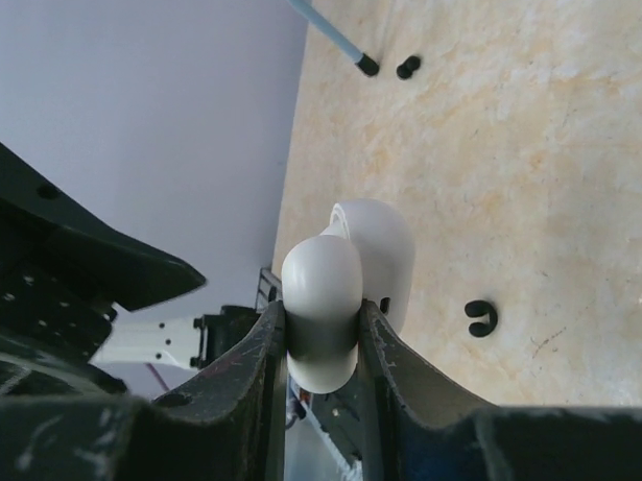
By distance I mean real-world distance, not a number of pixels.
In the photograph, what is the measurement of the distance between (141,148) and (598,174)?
0.727 m

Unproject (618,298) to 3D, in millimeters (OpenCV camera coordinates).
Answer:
(160, 31, 233)

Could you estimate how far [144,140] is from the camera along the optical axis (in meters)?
0.793

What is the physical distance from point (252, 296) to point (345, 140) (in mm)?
431

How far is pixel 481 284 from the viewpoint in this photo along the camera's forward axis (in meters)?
0.333

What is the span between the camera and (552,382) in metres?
0.265

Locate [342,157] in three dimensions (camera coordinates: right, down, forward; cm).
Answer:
(2.9, -11.0, 59.9)

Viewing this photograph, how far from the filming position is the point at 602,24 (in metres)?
0.260

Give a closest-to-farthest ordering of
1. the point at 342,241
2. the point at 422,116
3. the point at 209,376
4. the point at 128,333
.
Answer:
the point at 209,376 → the point at 342,241 → the point at 422,116 → the point at 128,333

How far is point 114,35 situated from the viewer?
751mm

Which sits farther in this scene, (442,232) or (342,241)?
(442,232)

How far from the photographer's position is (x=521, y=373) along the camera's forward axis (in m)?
0.288

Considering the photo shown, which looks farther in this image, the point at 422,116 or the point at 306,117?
the point at 306,117

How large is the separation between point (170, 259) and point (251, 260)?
2.396 feet

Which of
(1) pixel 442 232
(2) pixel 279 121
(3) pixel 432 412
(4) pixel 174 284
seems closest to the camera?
(3) pixel 432 412

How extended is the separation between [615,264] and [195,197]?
0.721 m

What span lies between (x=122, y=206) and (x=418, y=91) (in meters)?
0.573

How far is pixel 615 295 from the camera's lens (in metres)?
0.235

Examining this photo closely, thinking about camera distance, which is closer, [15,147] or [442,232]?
[442,232]

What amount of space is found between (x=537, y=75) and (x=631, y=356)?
191 mm

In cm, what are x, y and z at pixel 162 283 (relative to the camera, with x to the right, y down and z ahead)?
(-6.4, 1.7, 18.3)

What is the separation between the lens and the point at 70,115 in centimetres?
74.9

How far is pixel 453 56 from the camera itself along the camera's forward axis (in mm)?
395
